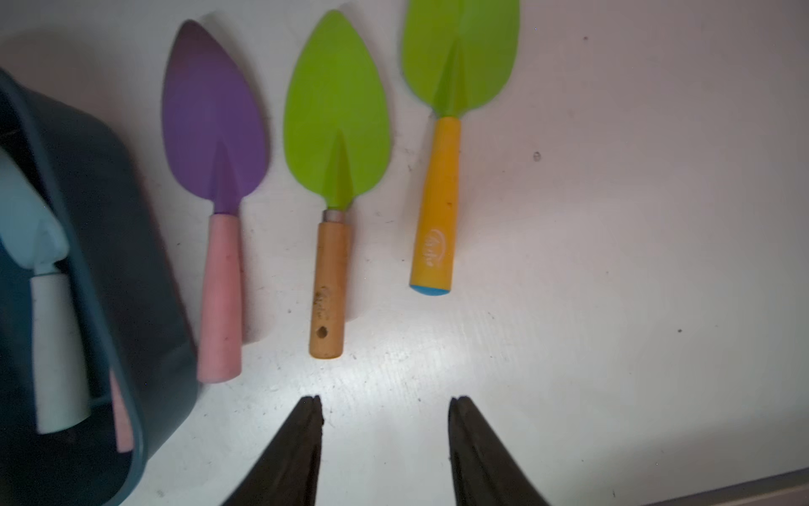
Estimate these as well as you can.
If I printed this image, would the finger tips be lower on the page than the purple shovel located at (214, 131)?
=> yes
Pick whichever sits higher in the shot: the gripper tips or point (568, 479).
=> the gripper tips
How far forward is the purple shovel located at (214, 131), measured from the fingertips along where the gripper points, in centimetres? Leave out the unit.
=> 15.1
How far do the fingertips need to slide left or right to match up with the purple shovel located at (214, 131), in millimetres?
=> left 127
